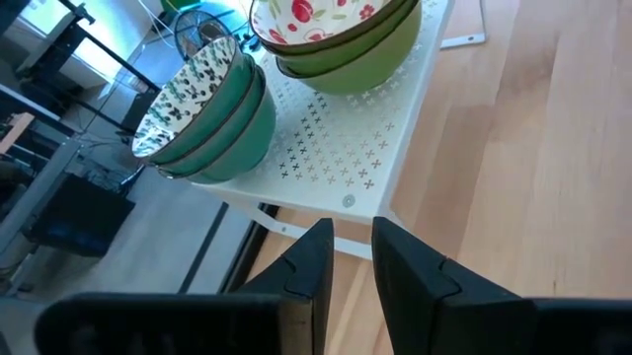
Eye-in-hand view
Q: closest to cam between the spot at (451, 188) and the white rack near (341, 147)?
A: white rack near (341, 147)
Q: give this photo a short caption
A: stacked bowls on a white rack
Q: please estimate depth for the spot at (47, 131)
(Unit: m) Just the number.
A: 2.749
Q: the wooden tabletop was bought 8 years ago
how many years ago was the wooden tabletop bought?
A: 8 years ago
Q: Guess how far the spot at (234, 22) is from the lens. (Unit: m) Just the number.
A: 2.792
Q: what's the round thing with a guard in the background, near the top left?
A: a fan
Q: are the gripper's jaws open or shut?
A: they're open a little, with a gap between them.
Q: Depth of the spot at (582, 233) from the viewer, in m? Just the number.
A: 0.259
